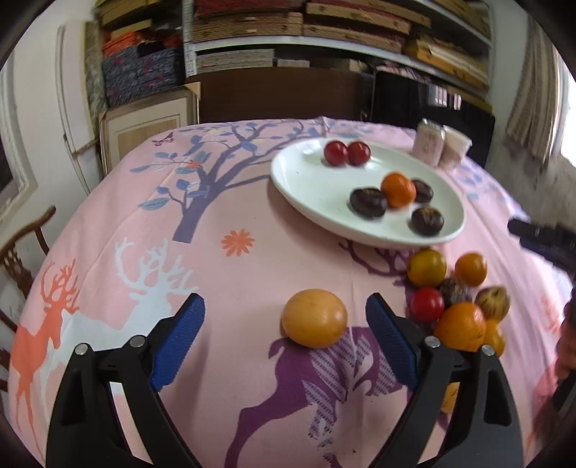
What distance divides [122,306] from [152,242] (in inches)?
3.23

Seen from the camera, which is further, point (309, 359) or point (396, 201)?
point (396, 201)

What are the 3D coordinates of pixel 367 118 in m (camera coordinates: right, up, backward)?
(0.439, 0.627, -0.992)

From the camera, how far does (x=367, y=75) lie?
854mm

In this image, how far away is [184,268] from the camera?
0.189 m

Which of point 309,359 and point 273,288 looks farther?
point 273,288

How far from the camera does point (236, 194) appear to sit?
0.269 meters

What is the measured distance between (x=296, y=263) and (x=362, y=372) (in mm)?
109

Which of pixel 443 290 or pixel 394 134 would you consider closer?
pixel 443 290

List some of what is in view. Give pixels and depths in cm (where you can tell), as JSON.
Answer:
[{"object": "wooden chair", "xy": [23, 279]}, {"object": "yellow-orange fruit", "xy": [314, 318], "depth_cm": 13.2}, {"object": "white oval plate", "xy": [317, 191], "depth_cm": 27.1}]

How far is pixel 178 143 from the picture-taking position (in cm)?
41.6

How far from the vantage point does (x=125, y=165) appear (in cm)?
34.0

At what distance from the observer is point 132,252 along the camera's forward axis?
0.192 meters

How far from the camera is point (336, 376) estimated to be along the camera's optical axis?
0.414 feet

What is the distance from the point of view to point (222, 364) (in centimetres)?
13.0

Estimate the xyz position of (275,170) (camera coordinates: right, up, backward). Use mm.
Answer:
(-10, 77, -247)

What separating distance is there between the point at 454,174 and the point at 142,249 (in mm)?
562

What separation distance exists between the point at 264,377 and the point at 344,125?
22.00 inches
